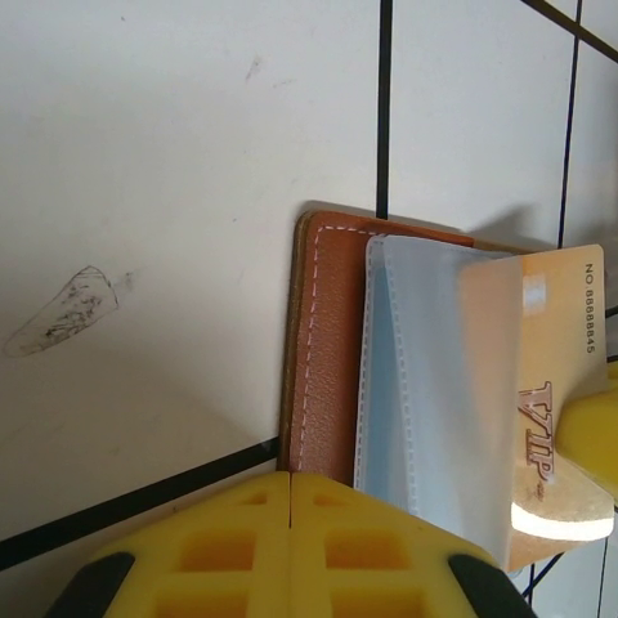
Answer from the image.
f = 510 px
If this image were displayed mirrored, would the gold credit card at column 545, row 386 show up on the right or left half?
Left.

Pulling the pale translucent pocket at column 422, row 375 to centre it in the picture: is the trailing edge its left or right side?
Right.

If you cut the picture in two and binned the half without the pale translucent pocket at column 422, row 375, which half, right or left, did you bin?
Left.

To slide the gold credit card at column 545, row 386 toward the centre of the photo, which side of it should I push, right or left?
Right.

